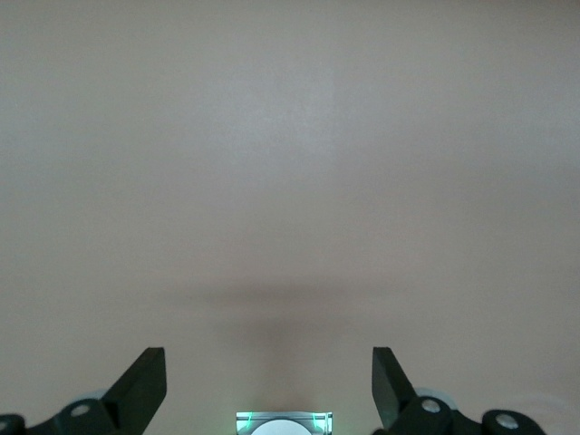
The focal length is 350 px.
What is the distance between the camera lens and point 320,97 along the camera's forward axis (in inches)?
24.71

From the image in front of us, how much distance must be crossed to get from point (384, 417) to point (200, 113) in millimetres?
598

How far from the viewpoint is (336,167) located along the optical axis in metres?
0.646

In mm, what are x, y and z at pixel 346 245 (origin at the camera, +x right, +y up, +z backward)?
(102, -45, -666)

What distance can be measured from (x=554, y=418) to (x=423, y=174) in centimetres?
57.5

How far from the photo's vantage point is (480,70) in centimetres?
62.4

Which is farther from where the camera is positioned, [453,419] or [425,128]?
[425,128]

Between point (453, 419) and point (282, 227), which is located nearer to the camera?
point (453, 419)

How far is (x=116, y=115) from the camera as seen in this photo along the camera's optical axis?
625 millimetres

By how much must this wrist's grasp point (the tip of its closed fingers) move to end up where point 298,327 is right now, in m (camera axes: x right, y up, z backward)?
(0.022, -0.145, -0.521)

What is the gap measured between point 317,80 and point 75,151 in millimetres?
456

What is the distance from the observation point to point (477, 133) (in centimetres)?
63.9

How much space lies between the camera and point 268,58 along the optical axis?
0.615m

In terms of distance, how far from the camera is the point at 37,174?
0.638 metres

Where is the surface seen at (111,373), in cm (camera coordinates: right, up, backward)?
(-35.9, -30.3, -69.1)

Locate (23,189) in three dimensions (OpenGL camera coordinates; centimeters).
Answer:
(-49.7, 5.8, -64.1)

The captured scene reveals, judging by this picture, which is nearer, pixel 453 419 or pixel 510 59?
pixel 453 419

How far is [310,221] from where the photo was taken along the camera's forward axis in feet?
2.163

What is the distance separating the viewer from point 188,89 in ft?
2.037

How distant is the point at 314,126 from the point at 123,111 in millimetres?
342

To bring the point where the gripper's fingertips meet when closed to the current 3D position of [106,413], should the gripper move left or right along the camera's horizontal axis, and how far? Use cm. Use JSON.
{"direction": "left", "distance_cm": 4.5}

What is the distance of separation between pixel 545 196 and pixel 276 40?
57.3 cm

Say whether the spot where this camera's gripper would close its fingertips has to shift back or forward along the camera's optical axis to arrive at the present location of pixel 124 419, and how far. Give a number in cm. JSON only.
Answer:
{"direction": "back", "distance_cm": 5.0}

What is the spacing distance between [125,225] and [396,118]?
537 millimetres

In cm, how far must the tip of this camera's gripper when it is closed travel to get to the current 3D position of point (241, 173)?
51.0
